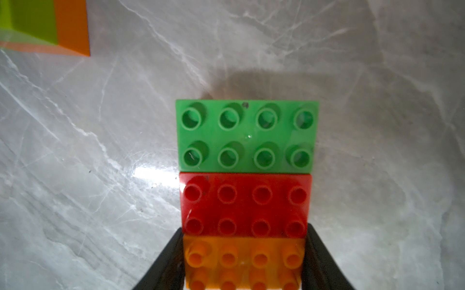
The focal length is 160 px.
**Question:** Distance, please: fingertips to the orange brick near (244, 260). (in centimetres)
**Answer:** 1.5

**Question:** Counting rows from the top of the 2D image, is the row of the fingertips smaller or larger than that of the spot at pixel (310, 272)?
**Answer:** smaller

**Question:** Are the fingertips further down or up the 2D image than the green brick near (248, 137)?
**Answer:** down

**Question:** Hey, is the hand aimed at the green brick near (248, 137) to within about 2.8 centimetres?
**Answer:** no

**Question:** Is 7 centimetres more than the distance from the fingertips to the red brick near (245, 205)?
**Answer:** yes

